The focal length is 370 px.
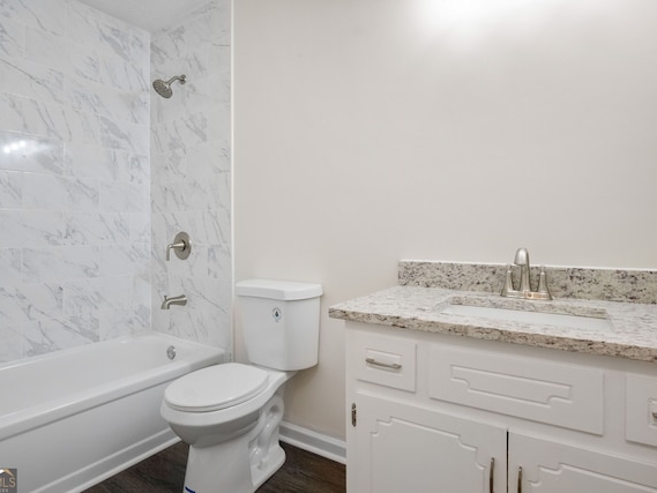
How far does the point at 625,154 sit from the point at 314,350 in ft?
4.67

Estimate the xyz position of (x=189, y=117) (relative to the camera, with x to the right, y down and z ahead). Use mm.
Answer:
(-872, -812, 2318)

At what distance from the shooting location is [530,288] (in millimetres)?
1337

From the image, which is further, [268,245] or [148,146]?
[148,146]

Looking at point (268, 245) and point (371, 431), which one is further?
point (268, 245)

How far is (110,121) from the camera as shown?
2329 millimetres

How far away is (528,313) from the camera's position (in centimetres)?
126

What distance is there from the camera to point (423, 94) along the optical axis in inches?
61.5

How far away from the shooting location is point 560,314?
122 cm

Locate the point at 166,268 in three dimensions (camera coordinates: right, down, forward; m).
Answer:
(-1.09, 0.15, 2.48)

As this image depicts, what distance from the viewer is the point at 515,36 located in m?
1.38

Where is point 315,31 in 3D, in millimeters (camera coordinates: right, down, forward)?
(-64, -1044, 1822)

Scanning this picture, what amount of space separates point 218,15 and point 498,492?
2.54 meters

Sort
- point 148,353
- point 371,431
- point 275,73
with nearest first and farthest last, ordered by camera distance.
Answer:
point 371,431 → point 275,73 → point 148,353

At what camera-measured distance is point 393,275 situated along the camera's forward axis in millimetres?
1648

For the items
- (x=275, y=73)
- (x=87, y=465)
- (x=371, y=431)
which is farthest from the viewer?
(x=275, y=73)

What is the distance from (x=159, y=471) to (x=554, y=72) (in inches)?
90.3

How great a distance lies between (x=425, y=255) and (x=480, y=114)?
581 millimetres

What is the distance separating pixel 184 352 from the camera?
7.34 feet

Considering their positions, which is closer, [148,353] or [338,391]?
[338,391]

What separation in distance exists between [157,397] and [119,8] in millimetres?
2273

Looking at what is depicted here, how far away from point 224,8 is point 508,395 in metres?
2.36

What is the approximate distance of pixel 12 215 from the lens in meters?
1.91
